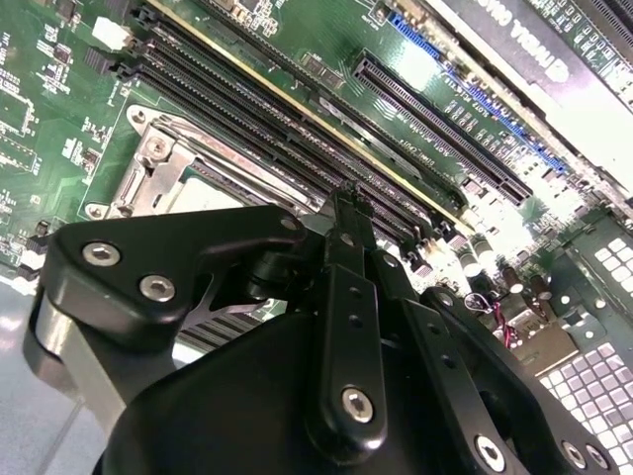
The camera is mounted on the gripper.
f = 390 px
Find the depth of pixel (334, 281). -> I'd estimate 0.093 m.
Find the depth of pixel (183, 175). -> I'd estimate 0.165 m.
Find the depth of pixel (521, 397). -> I'd estimate 0.089 m.
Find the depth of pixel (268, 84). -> I'd estimate 0.145 m.
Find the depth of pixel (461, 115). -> I'd estimate 0.152 m.
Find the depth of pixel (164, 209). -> I'd estimate 0.173 m.
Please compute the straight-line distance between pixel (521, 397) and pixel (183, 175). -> Approximately 0.142 m.
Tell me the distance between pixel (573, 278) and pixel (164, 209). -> Best guess: 0.194 m.
